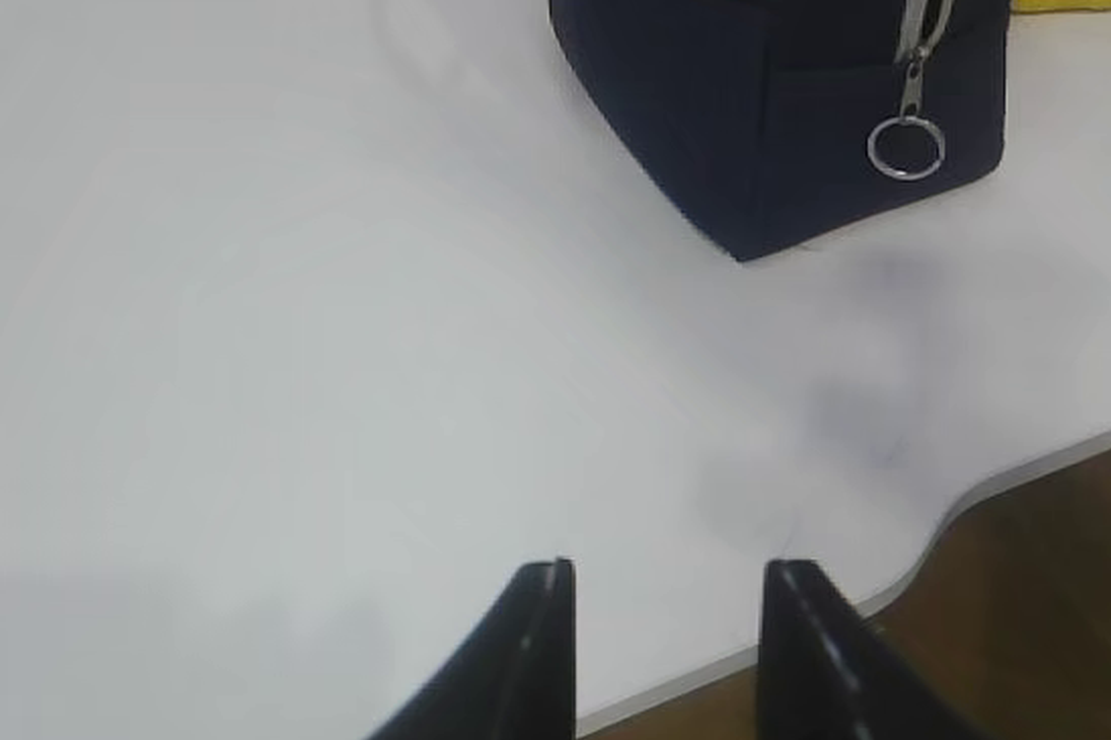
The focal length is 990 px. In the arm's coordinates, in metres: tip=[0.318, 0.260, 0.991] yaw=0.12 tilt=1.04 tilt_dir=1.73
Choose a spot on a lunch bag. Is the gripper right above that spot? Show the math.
Lunch bag: at (779, 59)
Where the gripper would land: below the image
Error right in the image ≈ 0.037 m
Error up in the image ≈ 0.277 m
Image right, in the arm's axes = (cos(yaw), sin(yaw)) = (cos(0.12), sin(0.12)) = (0.993, 0.120)
Image up, in the arm's axes = (-sin(yaw), cos(yaw)) = (-0.120, 0.993)
Move = error right × image right + error up × image up = 0.037 × (0.993, 0.120) + 0.277 × (-0.120, 0.993) = (0.004, 0.280) m
New position = tip + move = (0.318, 0.260) + (0.004, 0.280) = (0.322, 0.540) m
Distance to move = √(0.004² + 0.280²) = 0.280 m
Lined up (within 0.02 m)? 0.280 ≥ 0.02, so no
